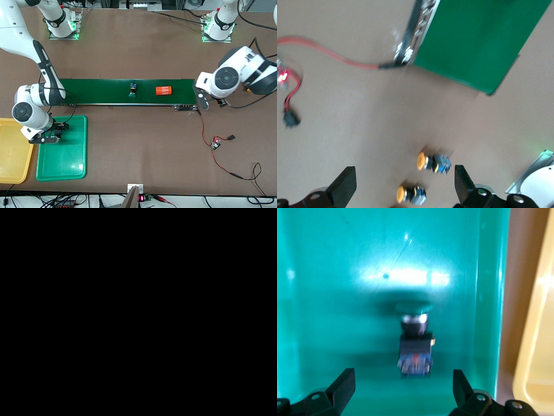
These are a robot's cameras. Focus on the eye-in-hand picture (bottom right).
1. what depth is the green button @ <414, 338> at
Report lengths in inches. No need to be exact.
Around 7 inches.
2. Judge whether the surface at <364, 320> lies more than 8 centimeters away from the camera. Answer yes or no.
Yes.
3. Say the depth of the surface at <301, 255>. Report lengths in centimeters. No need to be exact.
Around 18 centimeters.
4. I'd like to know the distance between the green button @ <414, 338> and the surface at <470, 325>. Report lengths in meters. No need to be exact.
Around 0.07 meters.
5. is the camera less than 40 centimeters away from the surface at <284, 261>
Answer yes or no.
Yes.
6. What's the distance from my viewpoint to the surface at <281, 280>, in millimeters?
Around 176 millimeters.
